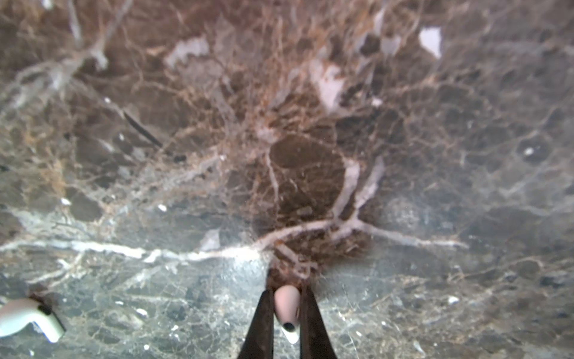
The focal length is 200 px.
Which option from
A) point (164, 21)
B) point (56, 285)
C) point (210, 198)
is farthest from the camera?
point (56, 285)

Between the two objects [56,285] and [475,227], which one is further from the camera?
[56,285]

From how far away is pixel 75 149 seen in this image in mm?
81

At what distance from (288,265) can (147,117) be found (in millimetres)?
79

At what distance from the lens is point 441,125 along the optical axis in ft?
0.215

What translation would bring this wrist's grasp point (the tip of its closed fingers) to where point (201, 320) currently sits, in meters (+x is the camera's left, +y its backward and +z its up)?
(0.044, -0.015, -0.018)

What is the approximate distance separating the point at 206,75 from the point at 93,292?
0.126 meters

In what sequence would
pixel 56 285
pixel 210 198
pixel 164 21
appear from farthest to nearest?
pixel 56 285, pixel 210 198, pixel 164 21

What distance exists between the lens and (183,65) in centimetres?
6.7

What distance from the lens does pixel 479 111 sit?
63mm

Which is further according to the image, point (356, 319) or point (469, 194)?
point (356, 319)

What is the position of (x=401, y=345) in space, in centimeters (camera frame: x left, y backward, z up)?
(-5.9, -10.1, -7.5)

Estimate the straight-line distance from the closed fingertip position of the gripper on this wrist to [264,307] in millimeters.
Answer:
18

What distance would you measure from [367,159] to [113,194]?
10.6 cm

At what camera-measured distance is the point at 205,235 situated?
0.294ft

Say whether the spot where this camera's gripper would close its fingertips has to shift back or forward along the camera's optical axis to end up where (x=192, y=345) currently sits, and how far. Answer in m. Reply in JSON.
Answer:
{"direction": "forward", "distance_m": 0.023}

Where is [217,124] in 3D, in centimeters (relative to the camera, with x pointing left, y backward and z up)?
(2.4, -7.2, 2.1)

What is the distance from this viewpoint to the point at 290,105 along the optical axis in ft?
0.223

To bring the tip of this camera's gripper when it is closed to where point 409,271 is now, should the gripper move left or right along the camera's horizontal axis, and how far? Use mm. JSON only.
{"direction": "right", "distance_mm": 54}

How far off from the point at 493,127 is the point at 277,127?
70 mm

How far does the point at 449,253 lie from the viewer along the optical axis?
81 millimetres

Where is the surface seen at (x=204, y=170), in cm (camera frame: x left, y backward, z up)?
(3.1, -7.9, 0.6)

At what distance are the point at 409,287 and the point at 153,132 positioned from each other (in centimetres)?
12.2

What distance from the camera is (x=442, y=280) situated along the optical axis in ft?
0.282

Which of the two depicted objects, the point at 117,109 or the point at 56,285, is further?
the point at 56,285

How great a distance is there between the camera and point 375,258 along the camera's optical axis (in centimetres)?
8.5

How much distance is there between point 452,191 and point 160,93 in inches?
4.30
